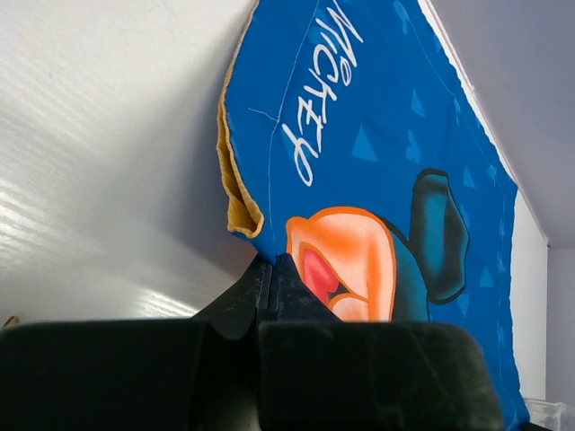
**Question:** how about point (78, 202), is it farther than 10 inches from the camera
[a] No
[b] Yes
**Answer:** a

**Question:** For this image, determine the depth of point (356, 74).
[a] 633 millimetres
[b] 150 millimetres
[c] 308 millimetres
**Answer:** c

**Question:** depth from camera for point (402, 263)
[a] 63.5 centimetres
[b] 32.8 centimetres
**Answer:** b

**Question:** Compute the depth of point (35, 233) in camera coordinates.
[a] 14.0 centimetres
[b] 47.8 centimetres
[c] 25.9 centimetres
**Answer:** a

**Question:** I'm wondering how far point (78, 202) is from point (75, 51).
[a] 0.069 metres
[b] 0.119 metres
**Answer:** a

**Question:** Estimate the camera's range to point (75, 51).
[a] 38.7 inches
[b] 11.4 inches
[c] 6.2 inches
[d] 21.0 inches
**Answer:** c

